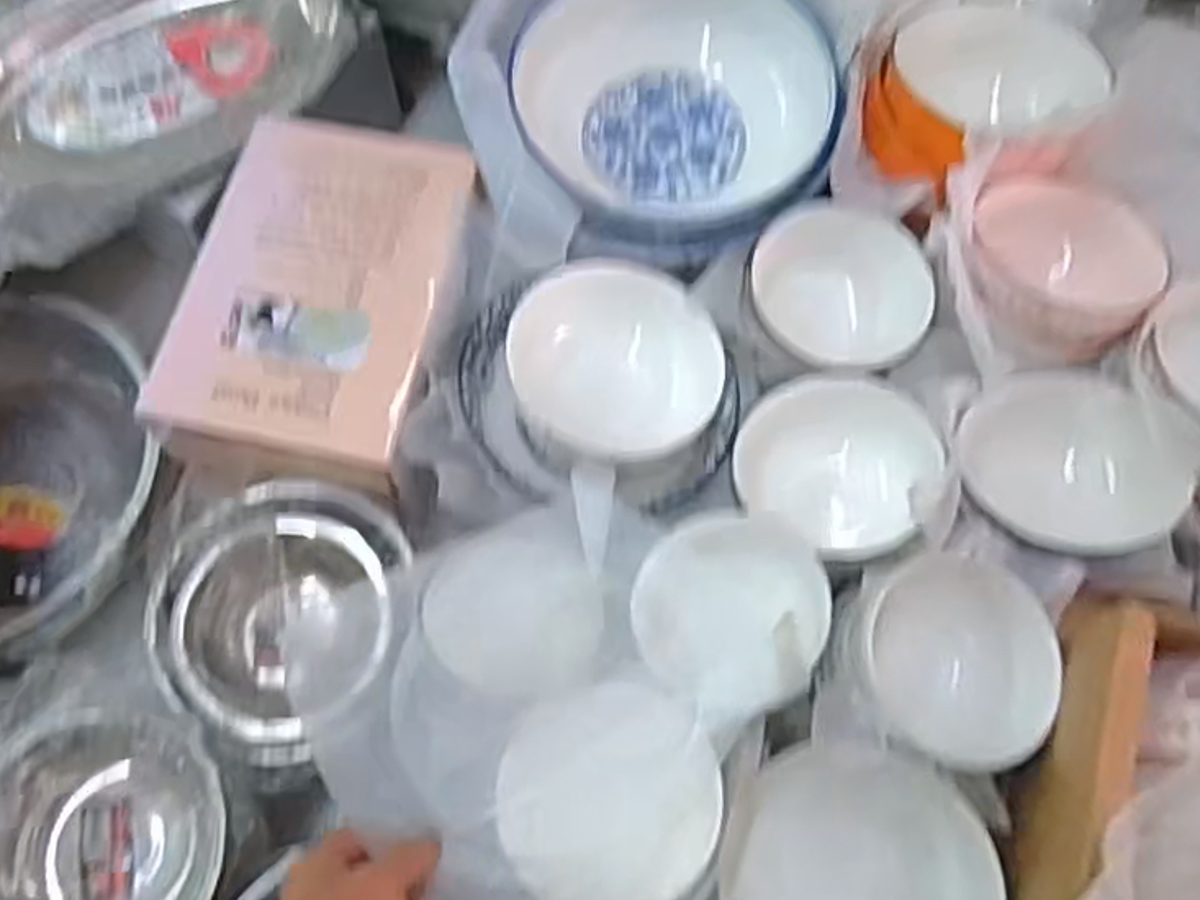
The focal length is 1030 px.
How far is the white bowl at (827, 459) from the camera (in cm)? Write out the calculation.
Edge pixels: (730, 471), (949, 471)
True size ≈ 14.1 cm
Size in pixels = 949 − 730 = 219 px
Distance = focal length × true size / size in pixels = 1030 × 14.1 / 219 = 66.3 cm
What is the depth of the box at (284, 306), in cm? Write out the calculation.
Edge pixels: (368, 130), (255, 474)
True size ≈ 25.1 cm
Size in pixels = √((368 − 255)² + (474 − 130)²) = 362 px
Distance = focal length × true size / size in pixels = 1030 × 25.1 / 362 = 71.4 cm
